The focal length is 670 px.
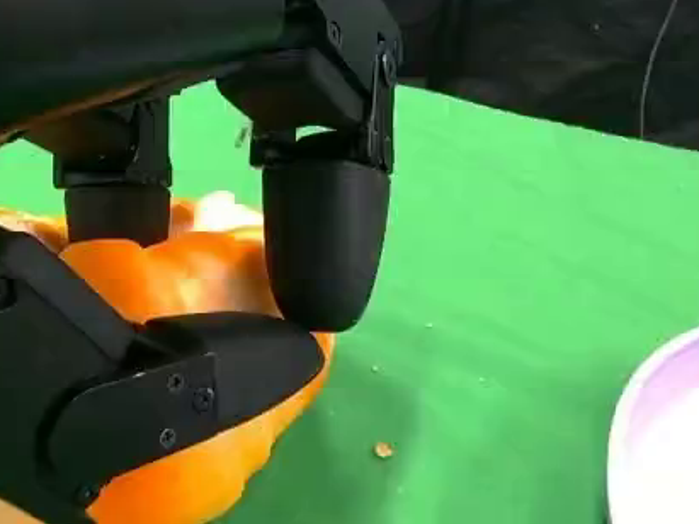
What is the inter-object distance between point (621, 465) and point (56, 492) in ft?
0.375

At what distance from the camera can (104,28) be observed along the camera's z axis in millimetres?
65

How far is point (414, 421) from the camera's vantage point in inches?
7.57

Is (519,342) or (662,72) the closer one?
(519,342)

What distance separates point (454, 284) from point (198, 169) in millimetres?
135

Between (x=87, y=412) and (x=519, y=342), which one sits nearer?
(x=87, y=412)

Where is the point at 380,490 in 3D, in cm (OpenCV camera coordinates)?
(0.7, 5.7, 17.0)

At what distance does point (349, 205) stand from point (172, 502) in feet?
0.202

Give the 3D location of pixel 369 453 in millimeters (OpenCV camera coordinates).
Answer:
(5, 50, 180)

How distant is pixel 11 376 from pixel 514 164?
0.317m

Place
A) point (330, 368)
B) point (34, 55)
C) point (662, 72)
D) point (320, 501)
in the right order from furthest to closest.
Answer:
point (662, 72) > point (330, 368) > point (320, 501) > point (34, 55)

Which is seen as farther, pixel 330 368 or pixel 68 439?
pixel 330 368

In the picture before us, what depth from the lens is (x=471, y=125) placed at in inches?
16.15

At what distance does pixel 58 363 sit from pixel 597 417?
0.540 feet

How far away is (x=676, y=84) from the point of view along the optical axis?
2.528 feet

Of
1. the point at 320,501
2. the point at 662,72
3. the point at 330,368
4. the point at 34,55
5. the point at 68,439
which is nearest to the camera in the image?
the point at 34,55

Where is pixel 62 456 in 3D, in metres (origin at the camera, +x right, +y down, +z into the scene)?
(-0.036, 0.025, 0.083)

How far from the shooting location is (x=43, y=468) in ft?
0.272

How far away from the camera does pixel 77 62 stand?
6.4cm

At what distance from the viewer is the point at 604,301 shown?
257 millimetres

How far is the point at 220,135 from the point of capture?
35.3 cm

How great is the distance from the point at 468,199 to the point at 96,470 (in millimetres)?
254

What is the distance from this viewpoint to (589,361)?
0.739 feet
